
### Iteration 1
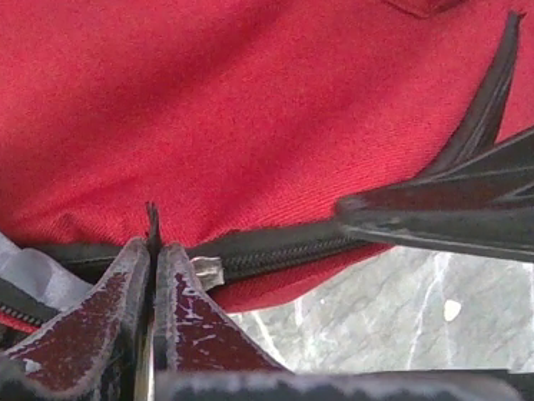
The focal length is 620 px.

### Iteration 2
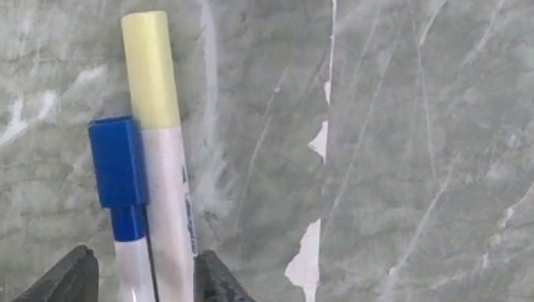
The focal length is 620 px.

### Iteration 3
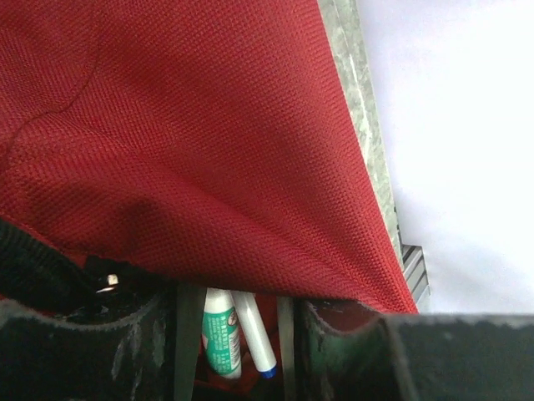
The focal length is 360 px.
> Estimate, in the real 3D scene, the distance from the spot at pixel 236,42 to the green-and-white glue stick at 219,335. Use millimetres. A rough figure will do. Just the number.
132
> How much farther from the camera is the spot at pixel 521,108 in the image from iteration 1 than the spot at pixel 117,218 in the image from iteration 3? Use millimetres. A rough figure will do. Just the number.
196
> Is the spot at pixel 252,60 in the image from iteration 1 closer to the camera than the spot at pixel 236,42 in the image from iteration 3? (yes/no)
No.
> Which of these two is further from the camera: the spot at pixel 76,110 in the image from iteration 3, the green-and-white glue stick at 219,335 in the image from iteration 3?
green-and-white glue stick at 219,335 in the image from iteration 3
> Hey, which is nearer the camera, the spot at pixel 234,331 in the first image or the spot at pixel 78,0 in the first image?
spot at pixel 234,331 in the first image
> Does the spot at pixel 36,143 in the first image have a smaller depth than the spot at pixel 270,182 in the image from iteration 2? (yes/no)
No.
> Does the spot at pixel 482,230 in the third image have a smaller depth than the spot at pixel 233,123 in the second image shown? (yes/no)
No.
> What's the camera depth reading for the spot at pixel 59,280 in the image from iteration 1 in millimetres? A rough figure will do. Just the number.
180
